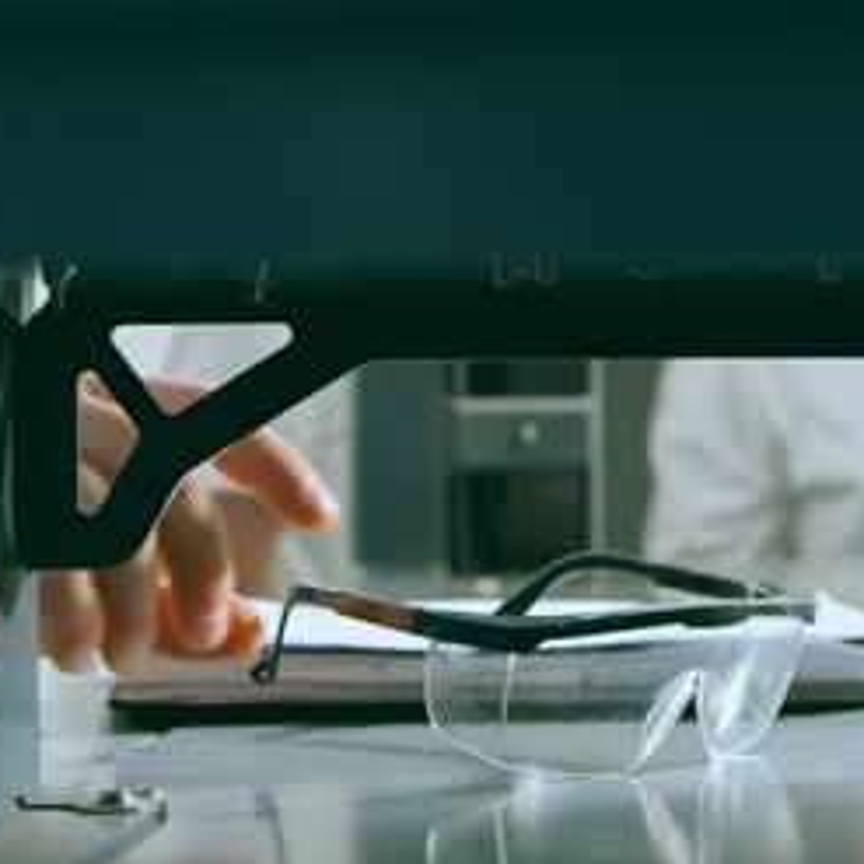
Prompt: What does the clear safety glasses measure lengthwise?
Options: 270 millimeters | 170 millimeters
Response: 170 millimeters

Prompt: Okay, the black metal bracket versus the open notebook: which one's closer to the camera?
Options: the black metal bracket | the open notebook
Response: the black metal bracket

